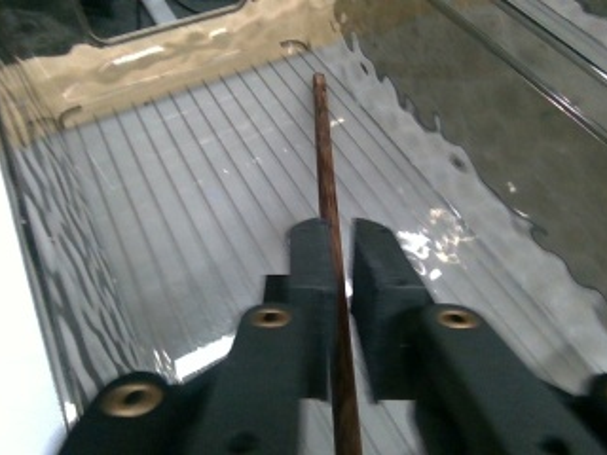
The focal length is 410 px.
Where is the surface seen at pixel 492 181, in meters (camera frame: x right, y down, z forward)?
(0.076, -0.019, 0.166)

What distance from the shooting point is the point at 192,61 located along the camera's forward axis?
9.05 inches

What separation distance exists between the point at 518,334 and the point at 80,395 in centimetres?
15.7

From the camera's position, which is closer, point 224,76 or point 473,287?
point 473,287

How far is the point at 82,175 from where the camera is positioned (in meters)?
0.198

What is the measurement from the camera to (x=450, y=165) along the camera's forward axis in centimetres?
18.4

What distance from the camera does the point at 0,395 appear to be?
0.150 m

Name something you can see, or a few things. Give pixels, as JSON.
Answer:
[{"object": "brown chopstick", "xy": [323, 143]}]

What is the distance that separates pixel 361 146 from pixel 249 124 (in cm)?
6.0

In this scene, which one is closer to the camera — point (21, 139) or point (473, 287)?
point (21, 139)

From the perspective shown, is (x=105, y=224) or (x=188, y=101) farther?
(x=188, y=101)

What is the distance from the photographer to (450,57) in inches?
6.32

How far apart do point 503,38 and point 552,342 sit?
0.395ft

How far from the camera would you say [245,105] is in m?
0.225

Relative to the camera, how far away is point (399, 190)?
0.198 meters

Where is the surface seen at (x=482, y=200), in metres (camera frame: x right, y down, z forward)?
(0.076, -0.012, 0.175)

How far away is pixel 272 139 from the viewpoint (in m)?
0.213

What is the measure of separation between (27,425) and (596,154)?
21.0 cm
